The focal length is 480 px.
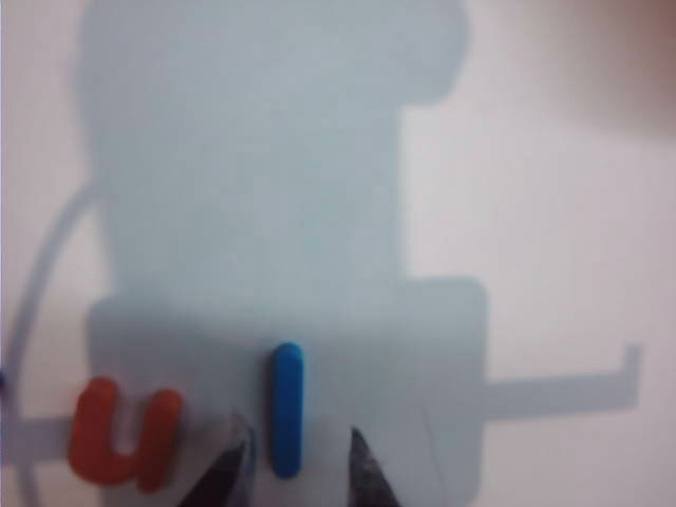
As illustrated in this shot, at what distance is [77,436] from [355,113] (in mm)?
97

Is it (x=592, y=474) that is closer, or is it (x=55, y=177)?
(x=55, y=177)

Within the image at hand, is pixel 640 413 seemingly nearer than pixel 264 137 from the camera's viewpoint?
No

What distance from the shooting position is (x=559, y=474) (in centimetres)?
13.5

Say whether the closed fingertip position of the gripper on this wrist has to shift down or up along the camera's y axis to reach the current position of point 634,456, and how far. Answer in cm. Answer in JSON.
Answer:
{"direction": "down", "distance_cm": 2.1}

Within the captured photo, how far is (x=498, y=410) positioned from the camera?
5.07 inches

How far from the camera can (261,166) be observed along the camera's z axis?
0.110 metres

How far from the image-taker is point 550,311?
0.414 ft

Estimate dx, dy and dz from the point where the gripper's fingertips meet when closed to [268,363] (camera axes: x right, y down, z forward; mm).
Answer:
(-10, -10, 22)

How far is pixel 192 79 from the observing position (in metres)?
0.105

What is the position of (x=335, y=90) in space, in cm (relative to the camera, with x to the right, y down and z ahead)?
(-0.2, -3.7, 11.0)

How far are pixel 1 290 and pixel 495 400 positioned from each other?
0.122m

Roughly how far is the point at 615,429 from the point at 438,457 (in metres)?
0.051

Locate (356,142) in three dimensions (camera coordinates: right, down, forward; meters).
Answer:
(0.003, -0.026, 0.112)

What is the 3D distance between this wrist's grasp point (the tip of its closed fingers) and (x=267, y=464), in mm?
32

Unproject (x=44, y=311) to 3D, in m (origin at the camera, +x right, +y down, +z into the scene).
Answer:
(-0.067, 0.013, 0.108)

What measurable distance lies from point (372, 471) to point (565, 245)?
7.7cm

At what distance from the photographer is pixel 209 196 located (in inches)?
4.31

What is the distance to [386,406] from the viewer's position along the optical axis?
0.124 m

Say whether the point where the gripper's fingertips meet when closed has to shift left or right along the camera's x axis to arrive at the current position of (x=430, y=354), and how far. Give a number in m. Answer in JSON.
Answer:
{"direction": "right", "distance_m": 0.031}

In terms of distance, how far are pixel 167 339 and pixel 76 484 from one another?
4.2 centimetres

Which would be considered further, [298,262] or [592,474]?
[592,474]

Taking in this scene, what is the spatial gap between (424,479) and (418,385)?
1.06 inches

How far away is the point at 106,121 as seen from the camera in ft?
0.341

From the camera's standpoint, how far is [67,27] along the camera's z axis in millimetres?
100
